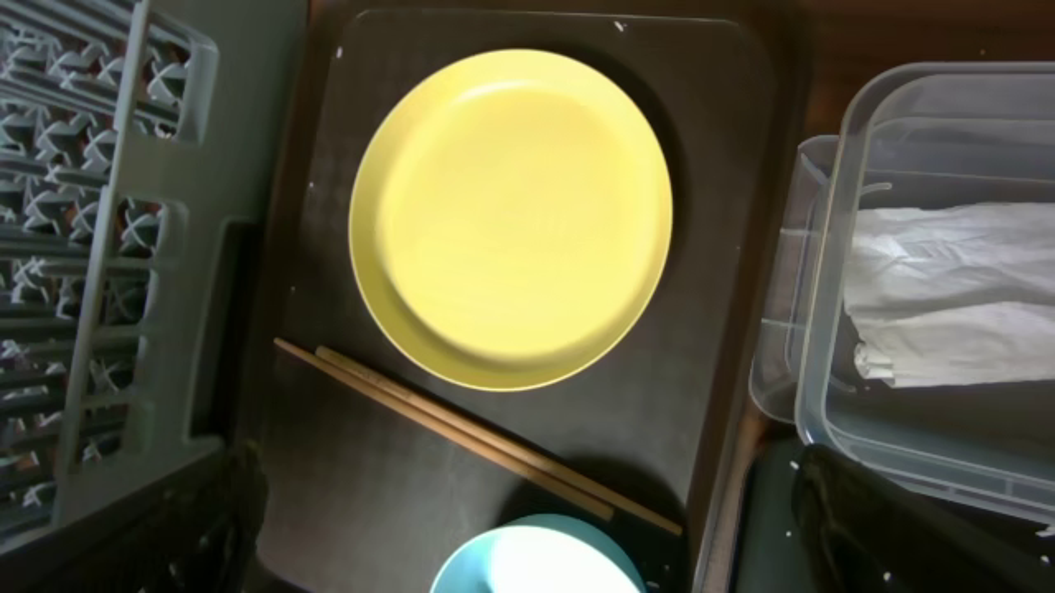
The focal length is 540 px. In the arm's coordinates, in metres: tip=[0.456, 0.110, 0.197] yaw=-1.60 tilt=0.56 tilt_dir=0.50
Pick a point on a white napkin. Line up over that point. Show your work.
White napkin: at (950, 269)
Where the gripper would land: (637, 376)
Gap right in the picture ≈ 0.139 m
Gap up in the picture ≈ 0.052 m
Picture right, in the arm's axes = (cos(yaw), sin(yaw)) = (cos(-1.60), sin(-1.60)) = (-0.029, -1.000)
Picture up, in the arm's axes = (-sin(yaw), cos(yaw)) = (1.000, -0.029)
Move = gap right * picture right + gap up * picture up = 0.139 * (-0.029, -1.000) + 0.052 * (1.000, -0.029) = (0.048, -0.141) m
New position = tip + move = (0.456, 0.110) + (0.048, -0.141) = (0.504, -0.031) m
Length of the move = sqrt(0.048^2 + (-0.141)^2) = 0.149 m
Lined up already (within 0.02 m)? 0.149 >= 0.02, so no
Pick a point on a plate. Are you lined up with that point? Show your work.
Plate: at (511, 214)
Where the gripper would land: (637, 376)
Gap right in the picture ≈ -0.070 m
Gap up in the picture ≈ 0.090 m
Picture right, in the arm's axes = (cos(yaw), sin(yaw)) = (cos(-1.60), sin(-1.60)) = (-0.029, -1.000)
Picture up, in the arm's axes = (-sin(yaw), cos(yaw)) = (1.000, -0.029)
Move = gap right * picture right + gap up * picture up = -0.070 * (-0.029, -1.000) + 0.090 * (1.000, -0.029) = (0.092, 0.067) m
New position = tip + move = (0.456, 0.110) + (0.092, 0.067) = (0.548, 0.177) m
Length of the move = sqrt(0.092^2 + 0.067^2) = 0.114 m
Lined up (within 0.02 m)? 0.114 >= 0.02, so no
